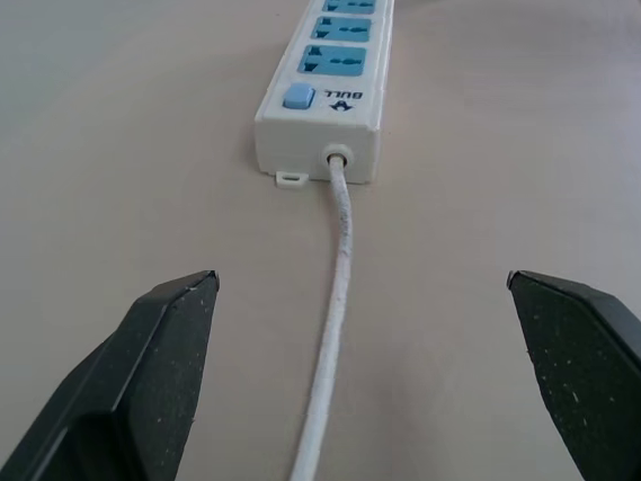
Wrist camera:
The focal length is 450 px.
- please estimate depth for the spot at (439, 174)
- 8.7 inches
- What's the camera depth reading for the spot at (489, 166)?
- 8.9 inches
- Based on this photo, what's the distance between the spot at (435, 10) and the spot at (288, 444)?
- 13.7 inches
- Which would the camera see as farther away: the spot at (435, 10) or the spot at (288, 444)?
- the spot at (435, 10)
